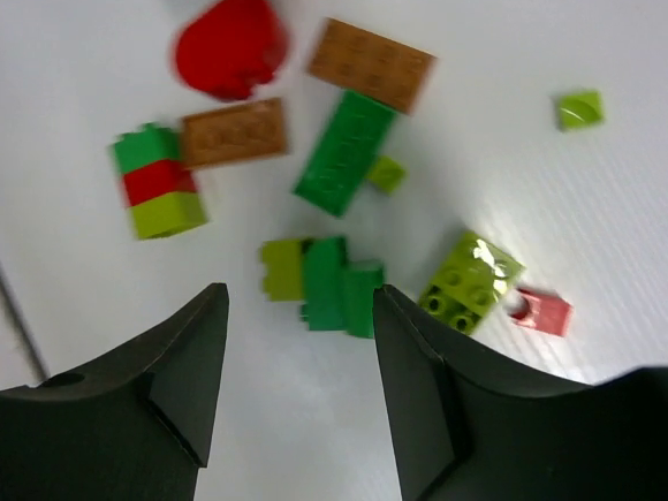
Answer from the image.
Sorting by position in the frame with the lowest in the image listed first, which of the yellow-green brick at 469,282 or the long green brick at 346,150 comes first?
Answer: The yellow-green brick
If this photo were rotated 180 degrees, which would then sit nearer the top edge, the yellow-green brick at 469,282 or the long green brick at 346,150?
Answer: The yellow-green brick
If this photo were flipped left-to-right, would the yellow-green brick at 469,282 appear to the left or right of the long green brick at 346,150?
Answer: Left
A bar sliding in from the right side of the image would reach which one last, the yellow-green brick at 469,282 or the long green brick at 346,150?
Answer: The long green brick
